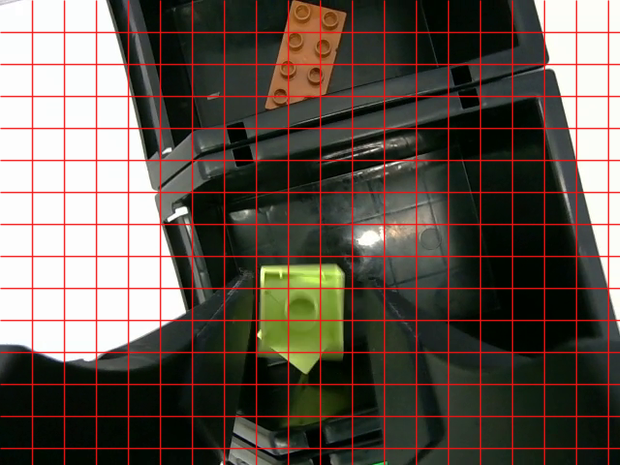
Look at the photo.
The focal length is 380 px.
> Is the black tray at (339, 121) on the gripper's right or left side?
Right.
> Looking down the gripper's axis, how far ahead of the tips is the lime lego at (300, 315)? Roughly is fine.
11 millimetres.
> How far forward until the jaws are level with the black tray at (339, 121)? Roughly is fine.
45 millimetres.
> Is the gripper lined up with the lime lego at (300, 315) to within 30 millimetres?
No.
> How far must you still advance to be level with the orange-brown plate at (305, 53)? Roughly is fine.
130 millimetres.
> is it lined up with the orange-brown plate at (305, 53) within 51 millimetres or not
Yes.
